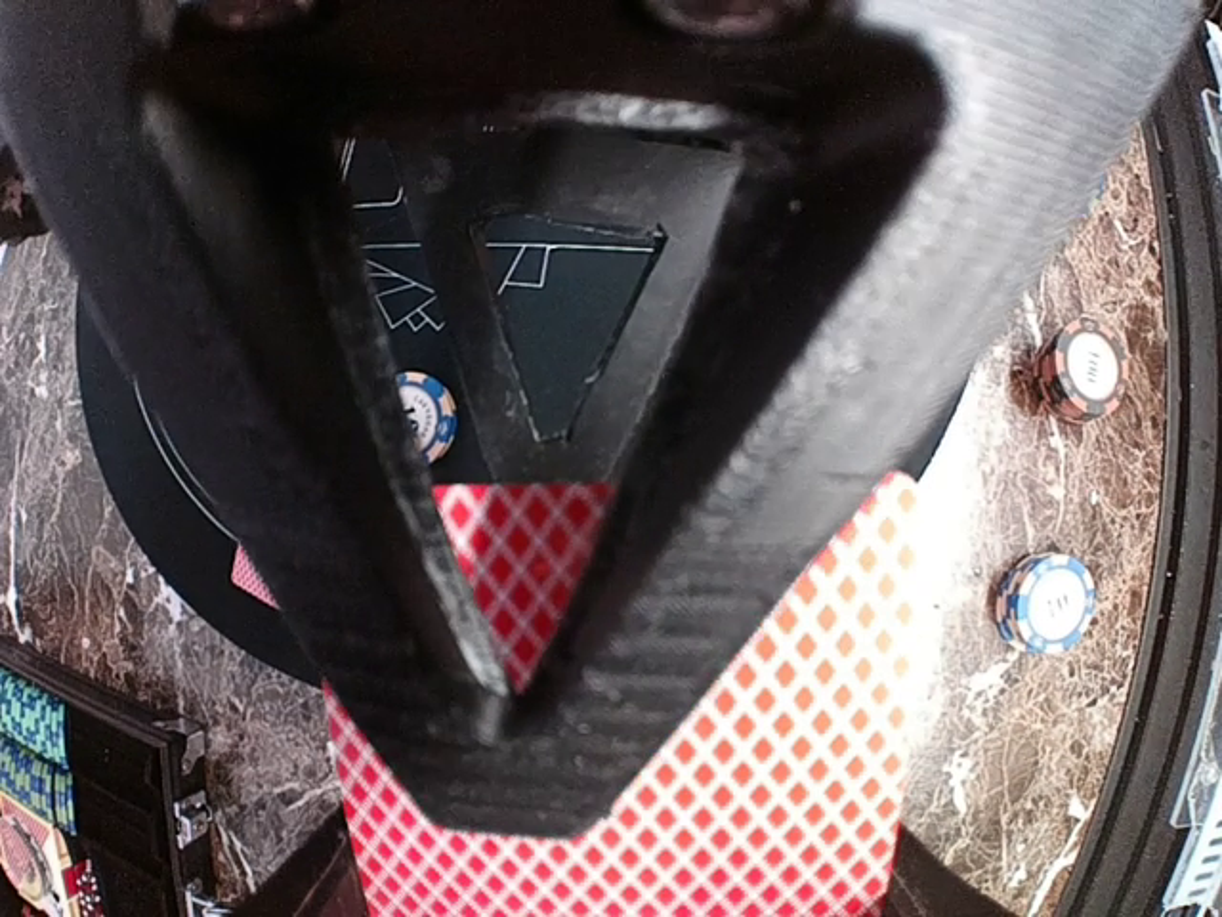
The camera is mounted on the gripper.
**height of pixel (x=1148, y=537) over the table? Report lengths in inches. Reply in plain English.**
Relative to the table, the height of pixel (x=1148, y=537) is 0.0 inches.

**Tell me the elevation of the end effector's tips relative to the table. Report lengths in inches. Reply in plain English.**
The fingertips are 6.1 inches off the table.

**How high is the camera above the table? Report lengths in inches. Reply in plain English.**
The lens's height over the table is 9.9 inches.

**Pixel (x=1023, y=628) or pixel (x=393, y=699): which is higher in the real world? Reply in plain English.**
The one that's higher is pixel (x=393, y=699).

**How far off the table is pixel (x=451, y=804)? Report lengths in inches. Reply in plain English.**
Relative to the table, the height of pixel (x=451, y=804) is 7.9 inches.

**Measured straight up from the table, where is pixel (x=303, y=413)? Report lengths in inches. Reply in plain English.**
Measured up from the table, pixel (x=303, y=413) is at 8.6 inches.

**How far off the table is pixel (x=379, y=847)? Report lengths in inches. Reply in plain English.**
Pixel (x=379, y=847) is 7.4 inches above the table.

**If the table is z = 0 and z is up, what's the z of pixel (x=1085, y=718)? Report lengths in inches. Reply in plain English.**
Pixel (x=1085, y=718) is 0.0 inches above the table.

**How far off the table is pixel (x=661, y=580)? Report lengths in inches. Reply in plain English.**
Measured up from the table, pixel (x=661, y=580) is at 8.4 inches.

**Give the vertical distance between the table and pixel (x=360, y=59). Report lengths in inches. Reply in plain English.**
Relative to the table, the height of pixel (x=360, y=59) is 8.9 inches.

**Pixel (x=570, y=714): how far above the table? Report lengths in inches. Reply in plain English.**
Relative to the table, the height of pixel (x=570, y=714) is 8.1 inches.

